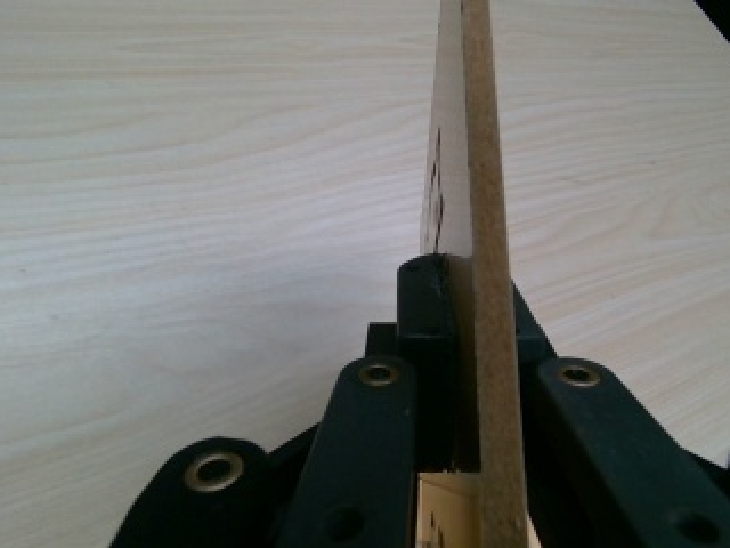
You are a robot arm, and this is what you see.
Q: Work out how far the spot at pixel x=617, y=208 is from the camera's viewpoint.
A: 0.335 m
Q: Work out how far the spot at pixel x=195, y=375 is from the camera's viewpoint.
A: 0.211 m
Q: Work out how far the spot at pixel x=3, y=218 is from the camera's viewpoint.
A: 0.221 m
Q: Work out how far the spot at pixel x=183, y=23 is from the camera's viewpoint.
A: 0.301 m
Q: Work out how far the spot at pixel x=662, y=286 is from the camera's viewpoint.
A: 0.313 m
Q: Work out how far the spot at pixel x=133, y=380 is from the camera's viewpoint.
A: 0.205 m
